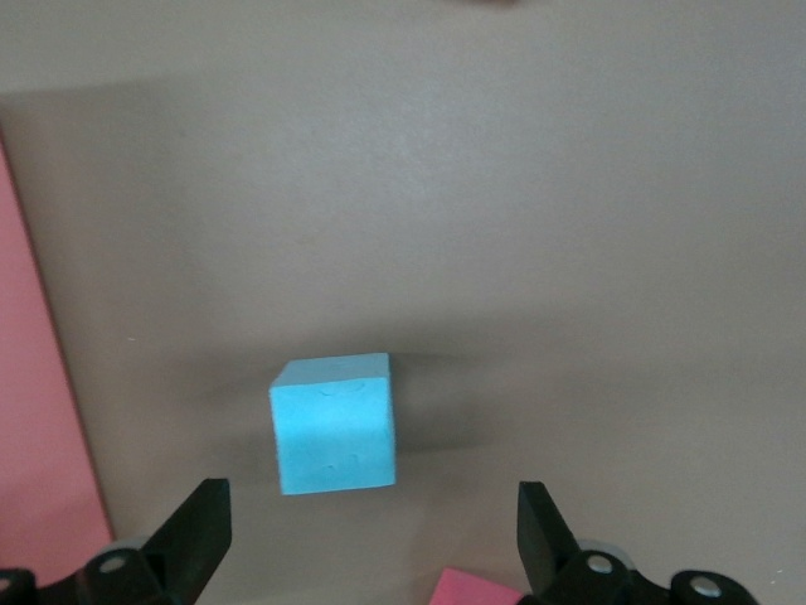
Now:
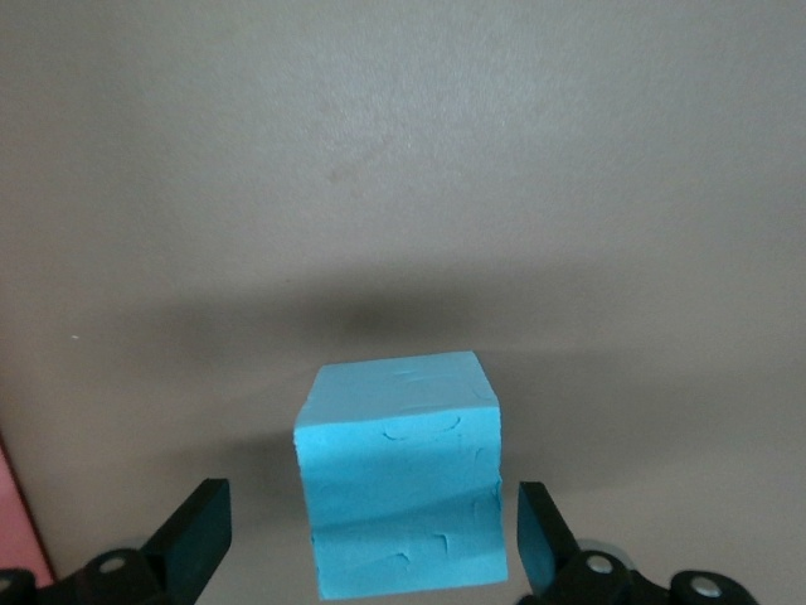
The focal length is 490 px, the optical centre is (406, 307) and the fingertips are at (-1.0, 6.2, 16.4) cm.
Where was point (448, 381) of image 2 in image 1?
[364, 367]
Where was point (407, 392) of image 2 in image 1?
[338, 372]
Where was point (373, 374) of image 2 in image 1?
[321, 365]
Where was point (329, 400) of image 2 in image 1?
[292, 375]
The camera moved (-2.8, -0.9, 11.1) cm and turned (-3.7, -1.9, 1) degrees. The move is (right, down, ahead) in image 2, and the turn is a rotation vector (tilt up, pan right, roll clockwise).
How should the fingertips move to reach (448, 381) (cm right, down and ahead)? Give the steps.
Same point in image 1: (364, 367)
Lens distortion: small
Corrected for the turn = (364, 367) rotated by (3.7, 1.9, -1) degrees = (381, 336)
Shift in x = 381 - 448 = -67 px
Pixels from centre = 381 - 406 = -25 px
Depth = (focal length * move right - pixels from centre * move ahead) / shift = (490 * (-2.8) - (-25) * 11.1) / (-67) = (-1372 - (-277.5)) / (-67) = -1094.5 / (-67) = 16.3 cm
Right of the camera = (x - centre x) * depth / focal length = (448 - 406) * 16.3 / 490 = 1.4 cm
Down from the camera = (y - centre y) * depth / focal length = (381 - 307) * 16.3 / 490 = 2.5 cm
From the fingertips = (right, down, depth) - fingertips = (1.4, 2.5, 16.3) - (-1.0, 6.2, 16.4) = (2.4, -3.7, -0.1) cm
Between the fingers? no
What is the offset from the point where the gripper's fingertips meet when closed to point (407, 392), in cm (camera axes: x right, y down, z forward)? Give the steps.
Same point in image 1: (338, 372)
Lens distortion: small
Corrected for the turn = (338, 372) rotated by (3.7, 1.9, -1) degrees = (356, 341)
Shift in x = 356 - 407 = -51 px
Pixels from centre = 356 - 406 = -50 px
Depth = (focal length * move right - pixels from centre * move ahead) / shift = (490 * (-2.8) - (-50) * 11.1) / (-51) = (-1372 - (-555)) / (-51) = -817 / (-51) = 16.0 cm
Right of the camera = (x - centre x) * depth / focal length = (407 - 406) * 16.0 / 490 = 0.0 cm
Down from the camera = (y - centre y) * depth / focal length = (392 - 307) * 16.0 / 490 = 2.8 cm
From the fingertips = (right, down, depth) - fingertips = (0.0, 2.8, 16.0) - (-1.0, 6.2, 16.4) = (1.0, -3.4, -0.4) cm
Between the fingers? no
